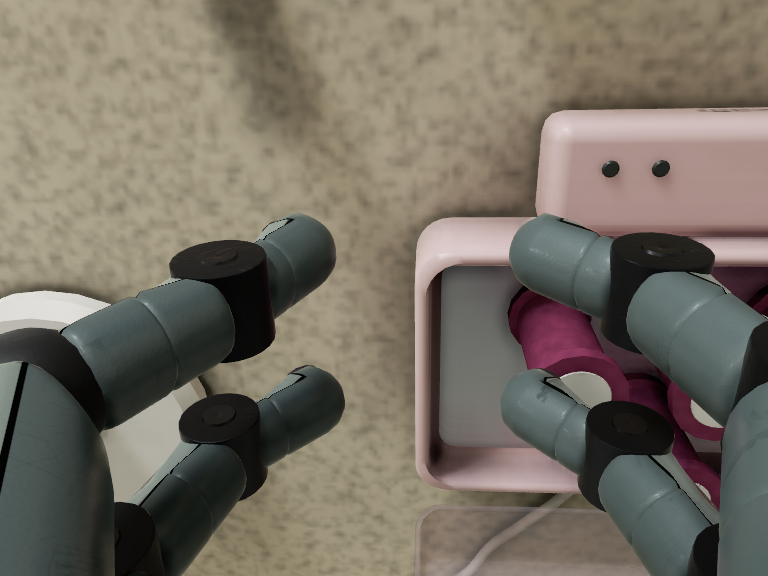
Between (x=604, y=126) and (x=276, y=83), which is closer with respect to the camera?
(x=604, y=126)

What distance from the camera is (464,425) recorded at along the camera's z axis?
11.56 inches

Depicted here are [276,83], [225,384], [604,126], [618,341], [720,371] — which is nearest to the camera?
[720,371]

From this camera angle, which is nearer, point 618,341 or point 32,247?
point 618,341

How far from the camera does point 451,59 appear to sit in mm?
250

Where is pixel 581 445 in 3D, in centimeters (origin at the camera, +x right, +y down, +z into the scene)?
(3.9, 3.1, 12.3)

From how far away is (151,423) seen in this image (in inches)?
12.41

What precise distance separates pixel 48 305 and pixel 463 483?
0.211 meters

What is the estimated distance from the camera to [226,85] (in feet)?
0.853

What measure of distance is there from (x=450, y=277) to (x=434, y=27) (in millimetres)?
99

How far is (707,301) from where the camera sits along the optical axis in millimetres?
89

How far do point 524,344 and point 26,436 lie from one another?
0.198m

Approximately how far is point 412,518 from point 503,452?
0.094 metres

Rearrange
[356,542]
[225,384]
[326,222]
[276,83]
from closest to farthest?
[276,83] → [326,222] → [225,384] → [356,542]

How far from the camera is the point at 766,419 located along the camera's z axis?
6.6 cm

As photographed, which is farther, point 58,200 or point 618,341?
point 58,200

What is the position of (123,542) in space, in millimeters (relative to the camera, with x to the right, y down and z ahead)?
(-41, 40, 97)

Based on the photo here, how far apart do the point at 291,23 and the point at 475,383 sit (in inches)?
6.75

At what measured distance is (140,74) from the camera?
10.25 inches

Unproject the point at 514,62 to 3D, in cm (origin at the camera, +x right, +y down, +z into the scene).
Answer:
(5.2, -9.0, 24.9)

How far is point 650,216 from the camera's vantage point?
0.778 ft

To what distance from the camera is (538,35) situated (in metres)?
0.244

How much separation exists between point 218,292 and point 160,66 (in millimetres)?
196
